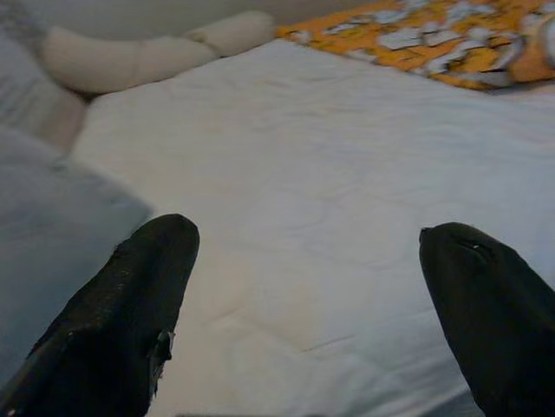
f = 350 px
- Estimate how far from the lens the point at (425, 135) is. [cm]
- The point at (425, 135) sits about 56.0 cm away.
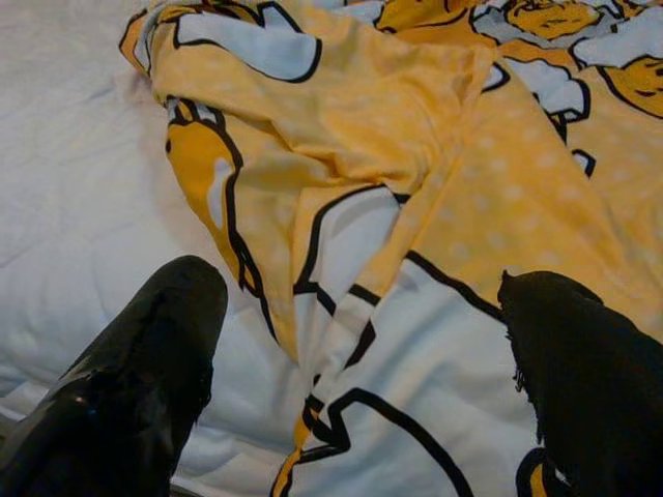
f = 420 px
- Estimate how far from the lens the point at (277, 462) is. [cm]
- The point at (277, 462) sits about 28.5 cm away.
